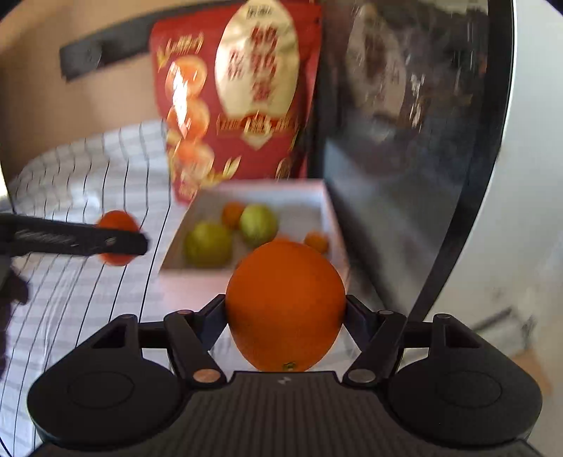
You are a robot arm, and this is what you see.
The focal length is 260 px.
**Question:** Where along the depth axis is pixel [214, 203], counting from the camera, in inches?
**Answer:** 16.0 inches.

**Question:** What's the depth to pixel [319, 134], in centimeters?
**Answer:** 41.9 centimeters.

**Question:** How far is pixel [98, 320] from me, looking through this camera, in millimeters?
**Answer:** 266 millimeters.

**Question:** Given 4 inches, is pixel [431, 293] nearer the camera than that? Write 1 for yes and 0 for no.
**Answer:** 0

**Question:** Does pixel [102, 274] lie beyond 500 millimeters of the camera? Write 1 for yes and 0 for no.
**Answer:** 0

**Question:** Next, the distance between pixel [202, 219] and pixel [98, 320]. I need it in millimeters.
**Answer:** 217 millimeters.

